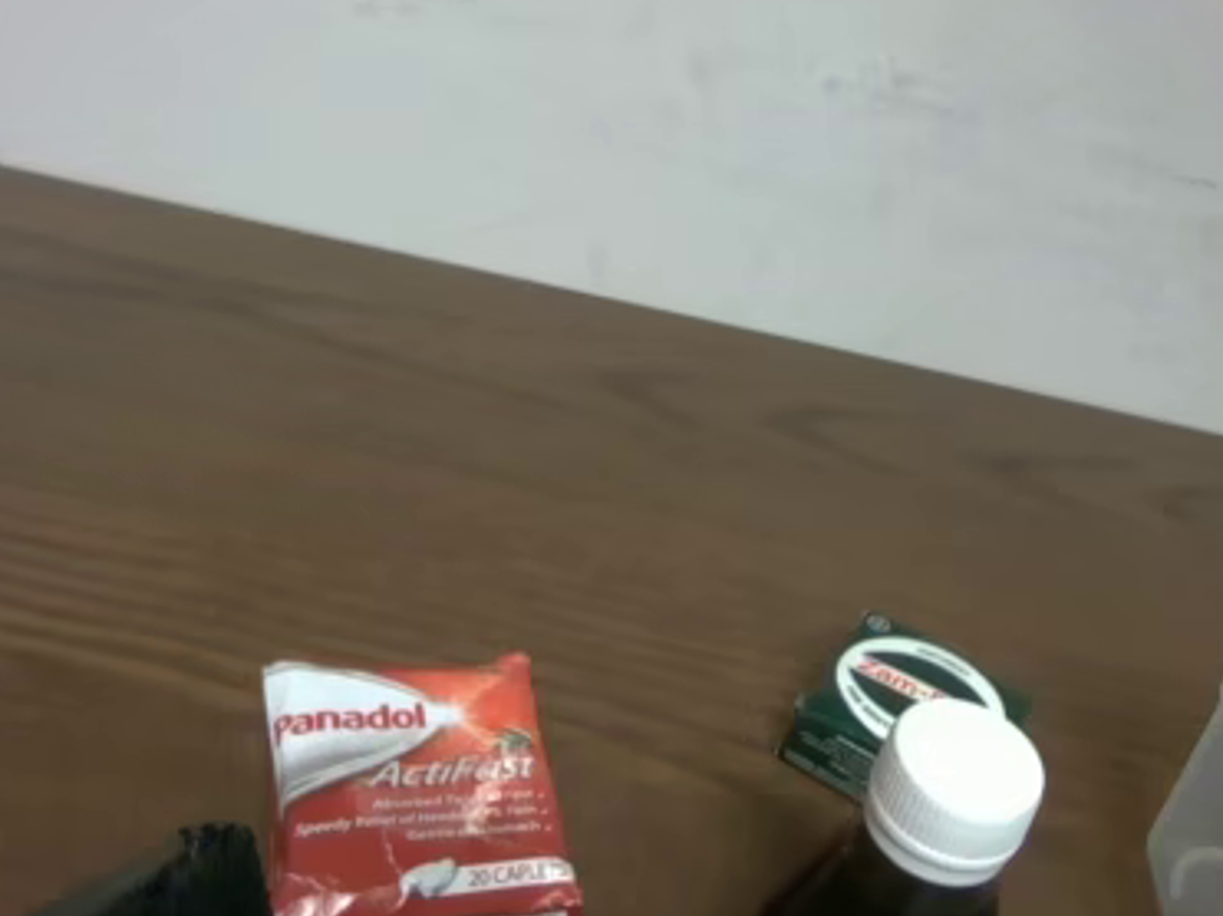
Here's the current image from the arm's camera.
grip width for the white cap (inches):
1.1
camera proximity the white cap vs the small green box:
white cap
